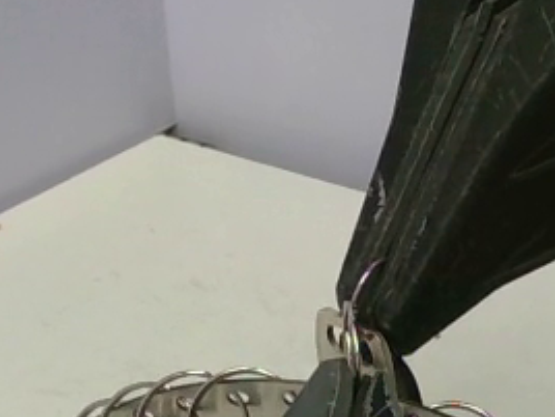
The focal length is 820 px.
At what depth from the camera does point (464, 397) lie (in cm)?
58.6

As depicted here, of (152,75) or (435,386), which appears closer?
(435,386)

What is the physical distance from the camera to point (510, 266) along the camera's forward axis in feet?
0.536

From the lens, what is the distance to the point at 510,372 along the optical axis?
0.609 meters

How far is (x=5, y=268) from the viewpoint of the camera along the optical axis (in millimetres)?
766

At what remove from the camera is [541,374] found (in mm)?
605

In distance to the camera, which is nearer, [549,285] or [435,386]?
[435,386]

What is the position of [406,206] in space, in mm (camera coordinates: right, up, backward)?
(25, 0, -158)

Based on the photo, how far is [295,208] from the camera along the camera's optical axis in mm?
853

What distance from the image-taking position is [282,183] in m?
0.902

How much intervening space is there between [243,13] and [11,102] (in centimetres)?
26.8

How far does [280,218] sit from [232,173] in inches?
4.65

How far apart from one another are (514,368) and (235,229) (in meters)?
0.320

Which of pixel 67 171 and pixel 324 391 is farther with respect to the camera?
pixel 67 171

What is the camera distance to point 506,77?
0.463 feet

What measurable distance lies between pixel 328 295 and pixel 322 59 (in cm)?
31.0

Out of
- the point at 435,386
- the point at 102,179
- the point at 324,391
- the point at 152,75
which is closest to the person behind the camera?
the point at 324,391

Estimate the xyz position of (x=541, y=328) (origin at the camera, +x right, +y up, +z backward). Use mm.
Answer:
(221, -100, -657)

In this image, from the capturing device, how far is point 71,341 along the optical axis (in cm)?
66.6

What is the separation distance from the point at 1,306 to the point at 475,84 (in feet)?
2.077

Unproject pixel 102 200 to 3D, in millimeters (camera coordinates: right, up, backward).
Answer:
(-178, 6, -877)

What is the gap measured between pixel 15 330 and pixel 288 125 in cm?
41.9

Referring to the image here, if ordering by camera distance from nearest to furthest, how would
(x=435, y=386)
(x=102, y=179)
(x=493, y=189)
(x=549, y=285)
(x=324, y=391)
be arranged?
(x=324, y=391)
(x=493, y=189)
(x=435, y=386)
(x=549, y=285)
(x=102, y=179)
